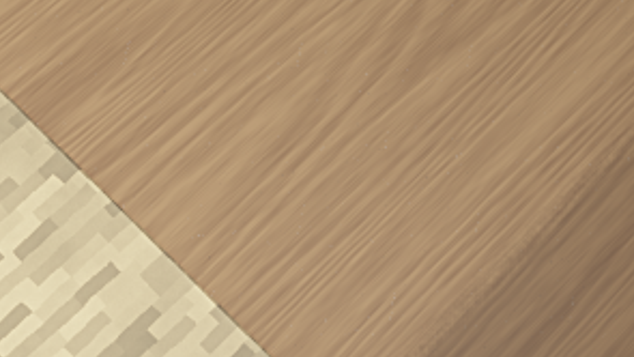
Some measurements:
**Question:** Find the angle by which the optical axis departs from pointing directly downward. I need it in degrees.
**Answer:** 20

